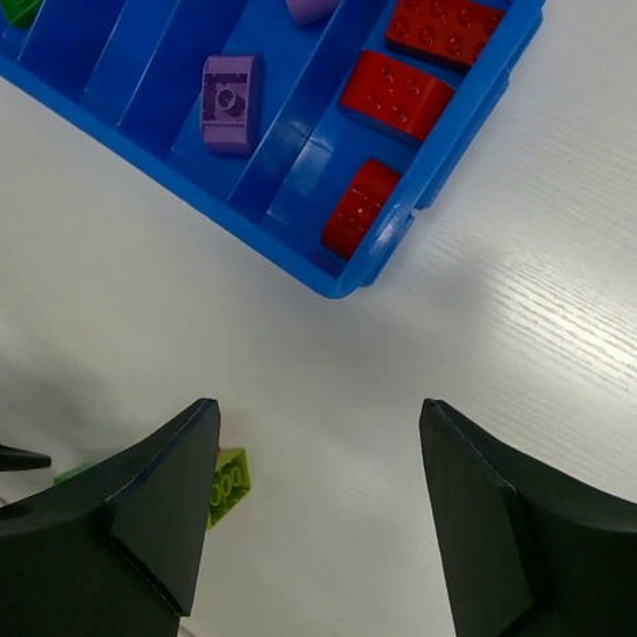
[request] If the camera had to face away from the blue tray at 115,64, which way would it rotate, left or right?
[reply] Right.
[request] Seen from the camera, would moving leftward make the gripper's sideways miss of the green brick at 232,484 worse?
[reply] No.
